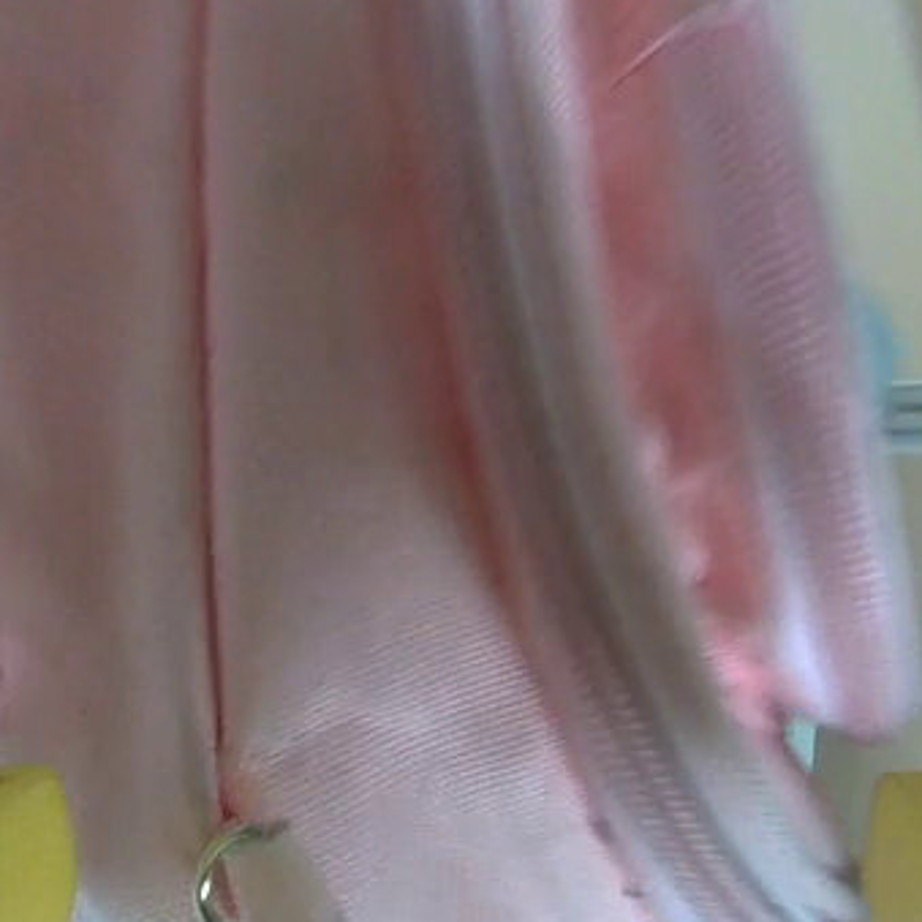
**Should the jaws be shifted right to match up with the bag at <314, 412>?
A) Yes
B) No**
B) No

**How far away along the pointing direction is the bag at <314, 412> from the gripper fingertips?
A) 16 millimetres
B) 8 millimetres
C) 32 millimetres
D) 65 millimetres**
C) 32 millimetres

